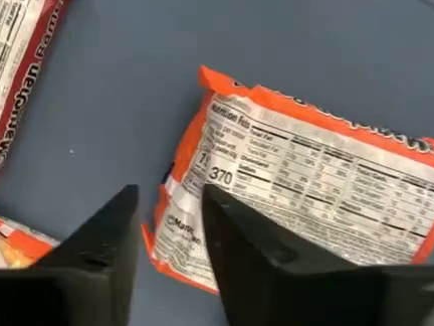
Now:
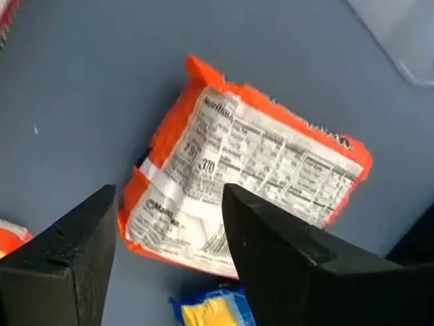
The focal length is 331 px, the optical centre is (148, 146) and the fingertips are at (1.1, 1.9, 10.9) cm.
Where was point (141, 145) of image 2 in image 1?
[167, 163]
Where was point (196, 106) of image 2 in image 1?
[207, 114]
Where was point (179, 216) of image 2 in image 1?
[199, 233]
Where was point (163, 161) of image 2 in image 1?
[182, 175]
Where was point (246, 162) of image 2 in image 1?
[276, 172]
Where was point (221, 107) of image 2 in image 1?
[226, 110]
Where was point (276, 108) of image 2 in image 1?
[303, 108]
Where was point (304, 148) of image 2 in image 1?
[352, 153]
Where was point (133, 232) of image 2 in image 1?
[158, 252]
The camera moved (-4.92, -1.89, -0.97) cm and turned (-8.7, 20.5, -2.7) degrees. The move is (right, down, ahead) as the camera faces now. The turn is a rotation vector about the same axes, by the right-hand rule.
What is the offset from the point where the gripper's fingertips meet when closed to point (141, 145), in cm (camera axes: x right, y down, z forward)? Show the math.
In image 1: (167, 163)
Lens distortion: small
Corrected for the turn = (167, 163) rotated by (8.7, -20.5, 2.7) degrees = (45, 110)
Shift in x = 45 - 141 = -96 px
Pixels from centre = 45 - 148 = -103 px
Depth = (focal length × move right - pixels from centre × move ahead) / shift = (331 × (-4.92) - (-103) × (-0.97)) / (-96) = (-1628.52 - 99.91) / (-96) = -1728.43 / (-96) = 18.0 cm
Right of the camera = (x - centre x) × depth / focal length = (141 - 148) × 18.0 / 331 = -0.4 cm
Down from the camera = (y - centre y) × depth / focal length = (145 - 146) × 18.0 / 331 = -0.1 cm
Offset = (right, down, depth) - fingertips = (-0.4, -0.1, 18.0) - (1.1, 1.9, 10.9) = (-1.5, -2.0, 7.1) cm
Between the fingers? no
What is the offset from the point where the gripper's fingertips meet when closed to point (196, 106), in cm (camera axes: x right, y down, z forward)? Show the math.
In image 1: (207, 114)
Lens distortion: small
Corrected for the turn = (207, 114) rotated by (8.7, -20.5, 2.7) degrees = (90, 62)
Shift in x = 90 - 196 = -106 px
Pixels from centre = 90 - 148 = -58 px
Depth = (focal length × move right - pixels from centre × move ahead) / shift = (331 × (-4.92) - (-58) × (-0.97)) / (-106) = (-1628.52 - 56.26) / (-106) = -1684.78 / (-106) = 15.9 cm
Right of the camera = (x - centre x) × depth / focal length = (196 - 148) × 15.9 / 331 = 2.3 cm
Down from the camera = (y - centre y) × depth / focal length = (106 - 146) × 15.9 / 331 = -1.9 cm
Offset = (right, down, depth) - fingertips = (2.3, -1.9, 15.9) - (1.1, 1.9, 10.9) = (1.2, -3.8, 5.0) cm
Between the fingers? no
